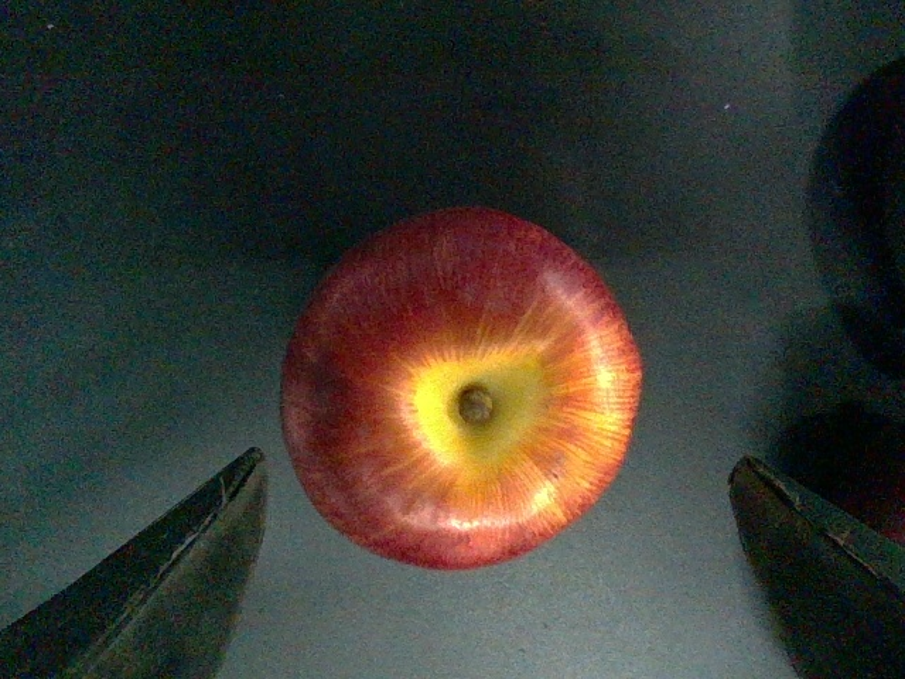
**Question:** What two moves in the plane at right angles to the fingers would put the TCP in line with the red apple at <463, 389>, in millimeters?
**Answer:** 6 mm to the left; 13 mm up

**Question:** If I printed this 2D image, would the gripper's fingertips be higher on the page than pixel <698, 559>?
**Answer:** Yes

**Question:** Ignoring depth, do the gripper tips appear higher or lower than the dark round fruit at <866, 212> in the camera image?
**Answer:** Lower

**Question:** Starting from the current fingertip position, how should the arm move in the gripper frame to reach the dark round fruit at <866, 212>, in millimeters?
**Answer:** 111 mm to the right; 22 mm up; 84 mm forward

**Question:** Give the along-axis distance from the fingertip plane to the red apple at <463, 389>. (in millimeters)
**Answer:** Roughly 7 mm

